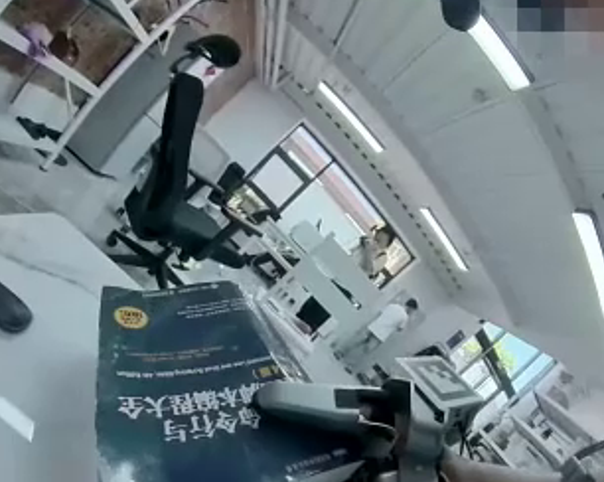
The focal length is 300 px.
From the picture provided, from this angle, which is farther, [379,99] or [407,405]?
[379,99]

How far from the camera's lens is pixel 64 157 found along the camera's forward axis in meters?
1.936

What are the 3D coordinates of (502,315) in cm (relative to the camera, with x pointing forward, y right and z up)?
(404.5, 305.6, -93.7)

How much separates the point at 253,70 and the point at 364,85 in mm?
2261

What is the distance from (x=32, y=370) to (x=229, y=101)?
5598mm

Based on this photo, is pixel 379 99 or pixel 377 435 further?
pixel 379 99

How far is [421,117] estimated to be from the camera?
340.9 centimetres

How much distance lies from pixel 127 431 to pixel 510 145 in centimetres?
330.8

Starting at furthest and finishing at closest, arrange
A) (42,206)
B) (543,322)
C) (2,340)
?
(543,322) > (42,206) > (2,340)

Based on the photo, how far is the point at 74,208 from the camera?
4.695ft

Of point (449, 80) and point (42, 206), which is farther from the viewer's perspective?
point (449, 80)

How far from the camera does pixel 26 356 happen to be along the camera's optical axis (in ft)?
0.835

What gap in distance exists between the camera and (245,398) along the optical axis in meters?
0.191

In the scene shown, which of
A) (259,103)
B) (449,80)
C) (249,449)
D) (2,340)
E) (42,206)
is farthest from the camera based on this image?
(259,103)

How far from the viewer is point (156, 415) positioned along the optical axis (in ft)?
0.538

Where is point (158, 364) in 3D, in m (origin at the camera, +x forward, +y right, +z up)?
(0.209, -0.117, -0.095)

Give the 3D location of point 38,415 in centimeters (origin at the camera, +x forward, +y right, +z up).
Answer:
(20.9, -28.5, -16.6)

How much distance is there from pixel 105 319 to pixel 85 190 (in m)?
1.998

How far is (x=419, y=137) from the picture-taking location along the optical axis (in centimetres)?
369.0

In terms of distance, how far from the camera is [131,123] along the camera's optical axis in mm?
2303

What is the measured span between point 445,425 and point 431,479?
38 mm

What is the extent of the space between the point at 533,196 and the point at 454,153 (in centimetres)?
99.7

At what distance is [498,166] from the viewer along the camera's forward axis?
2.863 metres
